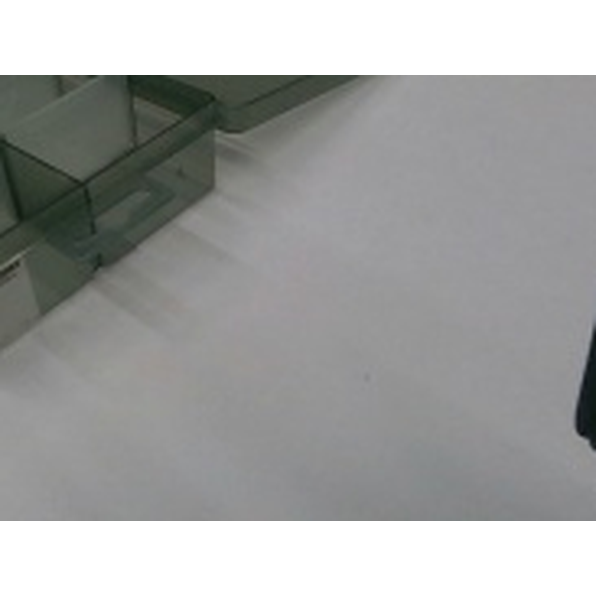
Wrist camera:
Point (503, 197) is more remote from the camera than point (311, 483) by 0.085 metres.
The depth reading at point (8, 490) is 0.185 metres.
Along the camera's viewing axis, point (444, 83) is 0.336 metres out.
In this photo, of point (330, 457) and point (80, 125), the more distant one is point (80, 125).
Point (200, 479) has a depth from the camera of 0.192 metres.
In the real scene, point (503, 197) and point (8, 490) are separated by 0.200 metres, point to point.
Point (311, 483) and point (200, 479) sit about 0.029 metres from each other.
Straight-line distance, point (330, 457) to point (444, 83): 0.205 metres.
